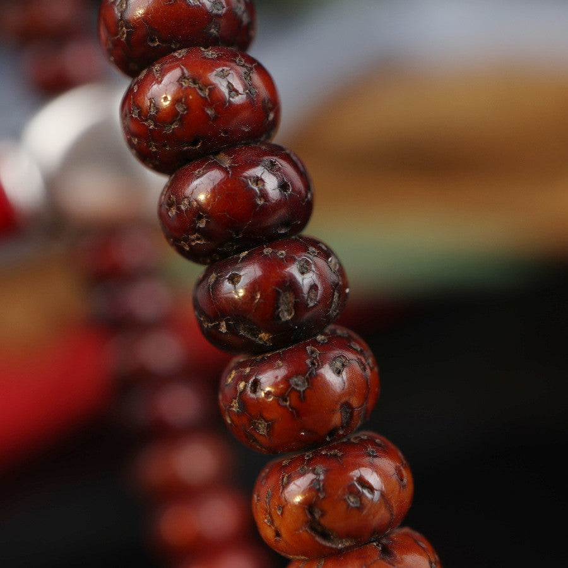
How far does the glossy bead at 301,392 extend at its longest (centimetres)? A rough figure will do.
1 cm
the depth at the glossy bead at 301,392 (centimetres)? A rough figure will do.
7 cm
